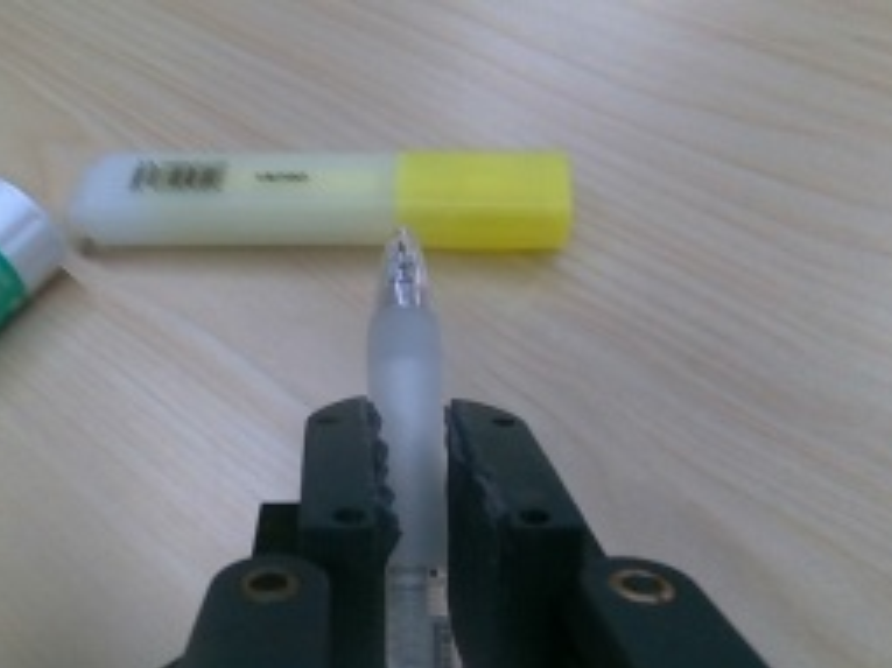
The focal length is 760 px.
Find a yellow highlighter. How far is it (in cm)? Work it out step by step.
Location: (473, 201)
Opposite edges: (75, 201), (571, 201)
Apparent size = 571 - 75 = 496 px
Real size ≈ 11.8 cm
Depth = focal length · real size / apparent size = 760 · 11.8 / 496 = 18.1 cm
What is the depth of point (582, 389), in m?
0.161
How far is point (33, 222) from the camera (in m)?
0.173
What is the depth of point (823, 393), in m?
0.156
